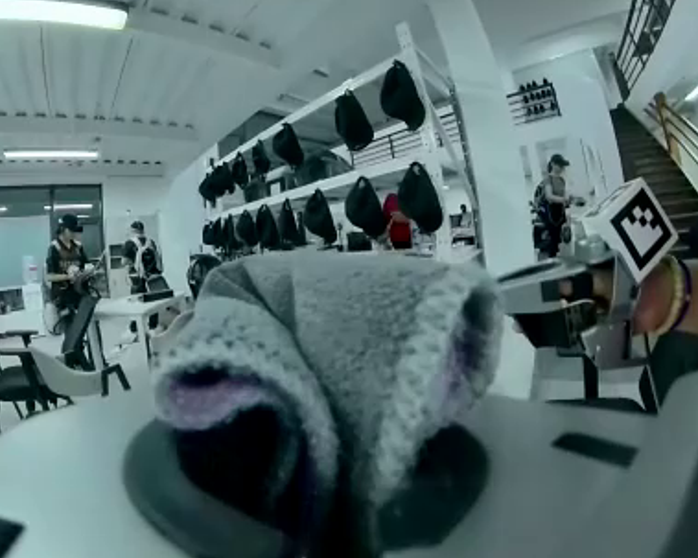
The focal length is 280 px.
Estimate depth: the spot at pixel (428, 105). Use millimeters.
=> around 911 mm
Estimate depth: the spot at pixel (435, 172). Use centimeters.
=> around 96.2 cm
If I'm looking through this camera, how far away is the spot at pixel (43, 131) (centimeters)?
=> around 166.0 cm
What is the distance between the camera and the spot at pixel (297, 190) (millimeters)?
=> around 1412 mm
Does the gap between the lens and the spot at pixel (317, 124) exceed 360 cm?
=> no
